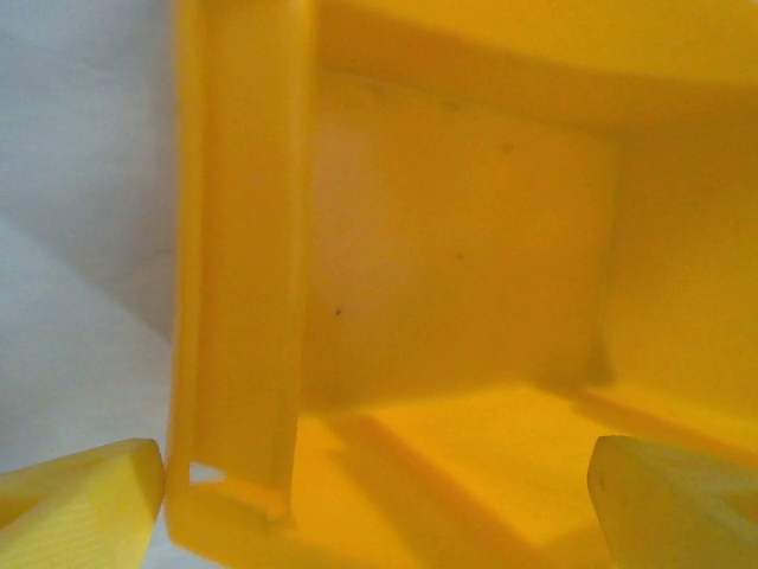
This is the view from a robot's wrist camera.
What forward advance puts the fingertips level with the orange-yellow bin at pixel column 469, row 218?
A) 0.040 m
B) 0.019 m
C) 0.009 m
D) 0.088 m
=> D
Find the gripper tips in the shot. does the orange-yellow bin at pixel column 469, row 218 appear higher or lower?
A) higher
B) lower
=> A
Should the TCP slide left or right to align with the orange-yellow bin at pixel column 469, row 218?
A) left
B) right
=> B
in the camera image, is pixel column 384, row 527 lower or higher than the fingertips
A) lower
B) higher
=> A
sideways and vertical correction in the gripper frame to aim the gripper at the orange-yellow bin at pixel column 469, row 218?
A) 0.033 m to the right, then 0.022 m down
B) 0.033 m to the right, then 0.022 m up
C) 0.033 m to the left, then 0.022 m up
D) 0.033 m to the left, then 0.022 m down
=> B
